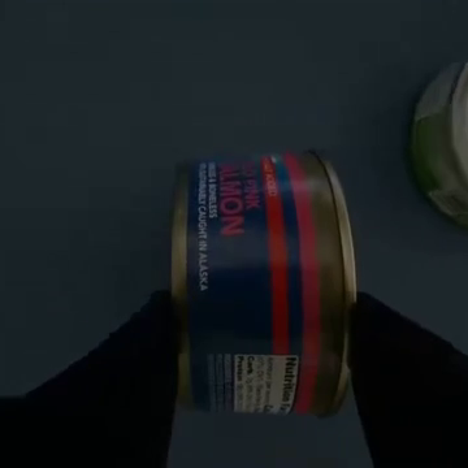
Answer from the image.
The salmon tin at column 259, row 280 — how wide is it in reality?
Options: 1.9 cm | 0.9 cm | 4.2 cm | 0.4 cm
4.2 cm
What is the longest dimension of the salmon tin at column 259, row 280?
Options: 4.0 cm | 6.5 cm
6.5 cm
